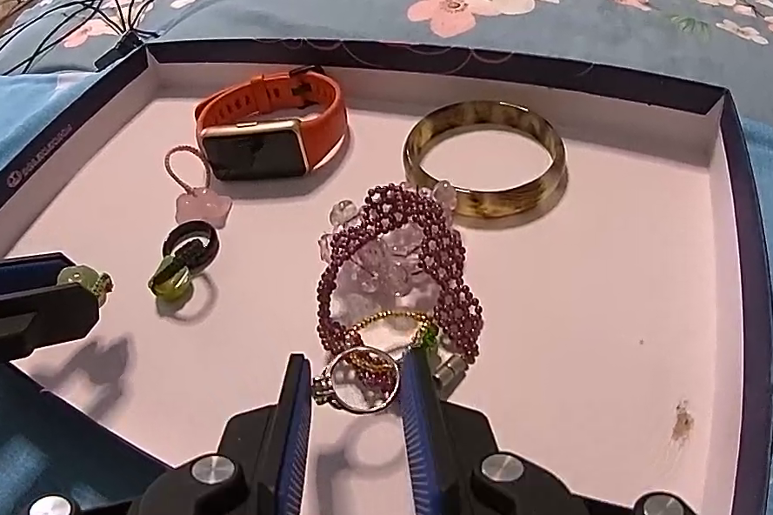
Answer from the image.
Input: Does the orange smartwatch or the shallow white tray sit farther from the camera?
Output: orange smartwatch
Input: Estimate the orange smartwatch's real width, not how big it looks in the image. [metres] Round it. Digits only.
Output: 0.06
